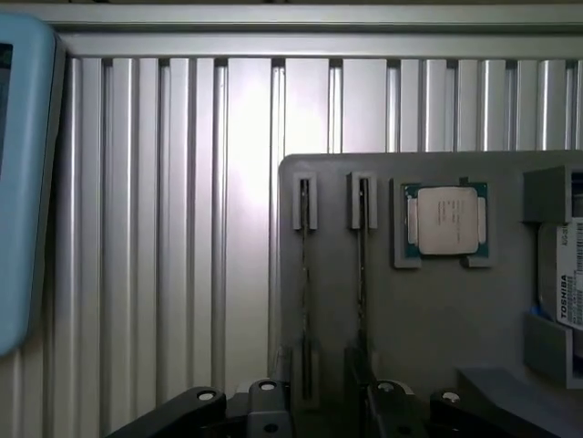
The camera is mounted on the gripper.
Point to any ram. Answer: [305, 274]
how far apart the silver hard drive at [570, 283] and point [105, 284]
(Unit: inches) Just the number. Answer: 11.6
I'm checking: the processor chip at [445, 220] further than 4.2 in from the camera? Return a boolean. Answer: True
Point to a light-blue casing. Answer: [24, 183]
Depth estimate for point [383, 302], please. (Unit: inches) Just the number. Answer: 9.3
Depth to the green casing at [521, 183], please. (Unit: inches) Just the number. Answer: Green casing not visible.
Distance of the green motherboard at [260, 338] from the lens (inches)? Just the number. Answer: Not in this picture.
